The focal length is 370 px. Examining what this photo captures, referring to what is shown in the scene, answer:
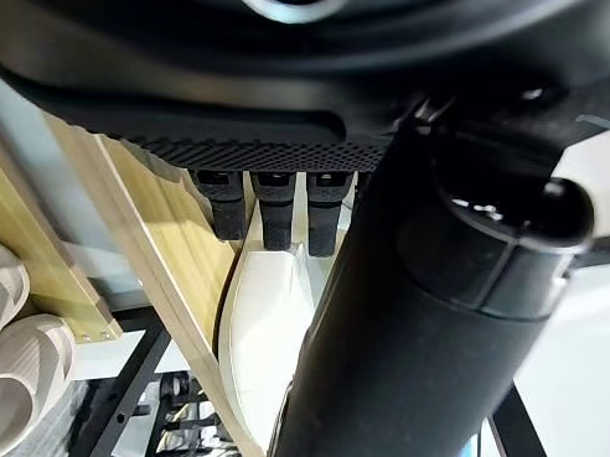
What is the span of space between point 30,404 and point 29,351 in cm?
5.1

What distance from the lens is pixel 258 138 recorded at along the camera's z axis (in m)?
0.066

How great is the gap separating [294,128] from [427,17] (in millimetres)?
24

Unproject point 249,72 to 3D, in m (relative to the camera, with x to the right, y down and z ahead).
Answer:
(-0.007, -0.021, 0.051)

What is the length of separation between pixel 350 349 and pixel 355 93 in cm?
4.4

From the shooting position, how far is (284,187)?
0.150m

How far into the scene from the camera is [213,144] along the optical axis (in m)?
0.075

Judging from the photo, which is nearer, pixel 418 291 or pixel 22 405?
pixel 418 291

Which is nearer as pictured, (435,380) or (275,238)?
(435,380)

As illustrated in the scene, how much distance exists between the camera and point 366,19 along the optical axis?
0.046 metres

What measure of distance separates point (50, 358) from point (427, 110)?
448 mm

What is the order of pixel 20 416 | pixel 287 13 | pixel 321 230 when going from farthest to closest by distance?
pixel 20 416
pixel 321 230
pixel 287 13

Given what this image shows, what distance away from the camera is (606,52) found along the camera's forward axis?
49 millimetres

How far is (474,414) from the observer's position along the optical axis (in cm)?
6.8

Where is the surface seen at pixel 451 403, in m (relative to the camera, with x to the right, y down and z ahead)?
(0.026, 0.031, 0.065)

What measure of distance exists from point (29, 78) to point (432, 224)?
63 mm

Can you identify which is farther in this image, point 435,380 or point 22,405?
point 22,405

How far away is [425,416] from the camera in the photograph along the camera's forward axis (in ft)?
0.221

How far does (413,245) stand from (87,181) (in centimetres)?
13.1

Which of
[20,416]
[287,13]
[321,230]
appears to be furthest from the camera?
[20,416]

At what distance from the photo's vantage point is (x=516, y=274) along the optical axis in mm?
53

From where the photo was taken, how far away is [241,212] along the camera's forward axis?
0.491 feet

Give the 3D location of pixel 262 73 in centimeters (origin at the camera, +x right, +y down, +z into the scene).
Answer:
(-0.6, -2.1, 5.1)
